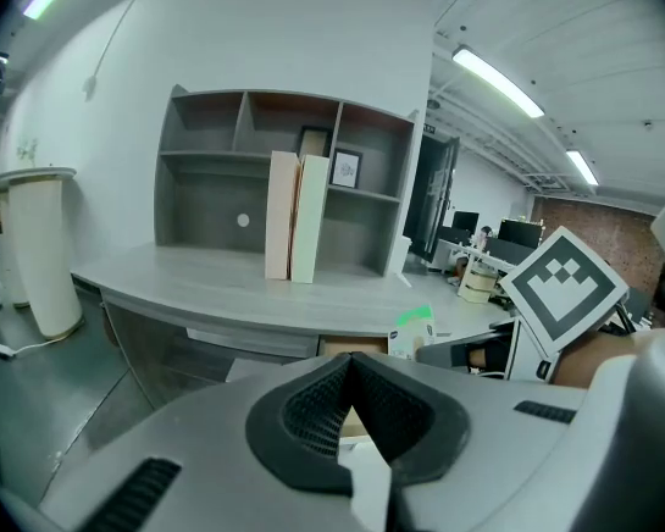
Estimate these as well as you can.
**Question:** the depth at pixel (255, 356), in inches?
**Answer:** roughly 27.9 inches

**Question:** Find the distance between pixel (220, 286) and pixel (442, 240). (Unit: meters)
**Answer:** roughly 3.460 meters

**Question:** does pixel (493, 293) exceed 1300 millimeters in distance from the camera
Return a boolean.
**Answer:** true

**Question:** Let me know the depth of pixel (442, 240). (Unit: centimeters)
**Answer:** roughly 298.4 centimeters

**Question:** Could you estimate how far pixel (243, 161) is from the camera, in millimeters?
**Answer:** roughly 565 millimeters

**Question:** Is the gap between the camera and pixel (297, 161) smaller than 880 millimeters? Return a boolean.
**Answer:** true

